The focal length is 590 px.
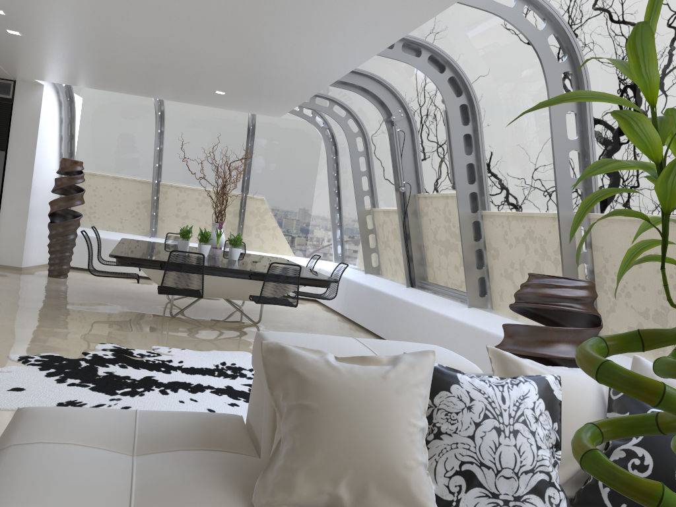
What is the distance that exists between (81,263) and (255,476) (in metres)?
9.22

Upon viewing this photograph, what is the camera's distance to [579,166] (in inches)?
179

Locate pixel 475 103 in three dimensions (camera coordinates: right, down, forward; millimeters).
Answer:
(1378, -1504, 5862)

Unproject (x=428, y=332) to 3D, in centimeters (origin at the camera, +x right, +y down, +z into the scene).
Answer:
(97, 85, 633)

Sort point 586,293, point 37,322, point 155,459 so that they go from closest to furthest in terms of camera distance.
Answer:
1. point 155,459
2. point 586,293
3. point 37,322

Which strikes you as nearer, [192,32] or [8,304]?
[192,32]

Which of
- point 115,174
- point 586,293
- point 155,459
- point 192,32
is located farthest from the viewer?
point 115,174

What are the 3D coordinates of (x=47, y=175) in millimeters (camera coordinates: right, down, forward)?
(-4750, -1281, 9584)

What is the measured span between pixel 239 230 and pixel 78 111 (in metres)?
3.37

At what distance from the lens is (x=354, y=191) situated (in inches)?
349

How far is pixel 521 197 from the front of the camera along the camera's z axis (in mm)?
5446

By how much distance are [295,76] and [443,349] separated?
4.37m

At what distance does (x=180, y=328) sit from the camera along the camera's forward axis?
651 cm

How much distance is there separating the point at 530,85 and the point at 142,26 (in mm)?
3477

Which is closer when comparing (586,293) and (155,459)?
(155,459)

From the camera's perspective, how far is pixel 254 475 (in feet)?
6.39

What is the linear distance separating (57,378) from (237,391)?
4.16 ft

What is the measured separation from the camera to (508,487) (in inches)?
72.2

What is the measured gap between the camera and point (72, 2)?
4917 millimetres

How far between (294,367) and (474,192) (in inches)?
181

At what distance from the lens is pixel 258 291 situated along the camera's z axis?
6.94m

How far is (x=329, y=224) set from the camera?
10758mm

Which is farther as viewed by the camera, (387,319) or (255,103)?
(255,103)
